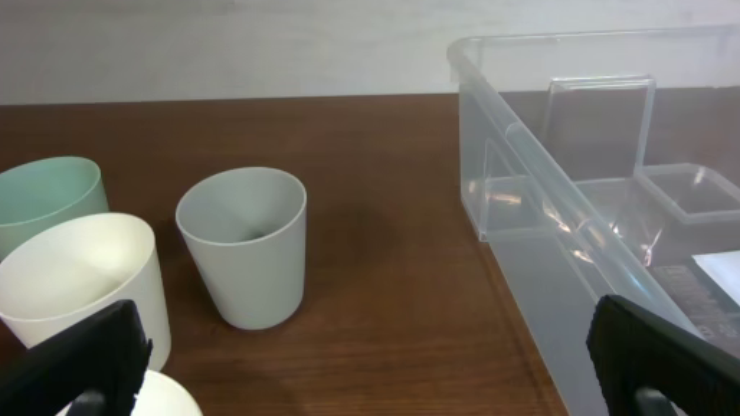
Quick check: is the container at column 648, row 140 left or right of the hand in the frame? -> right
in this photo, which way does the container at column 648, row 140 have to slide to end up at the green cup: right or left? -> left
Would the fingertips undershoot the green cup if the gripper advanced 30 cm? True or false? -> false
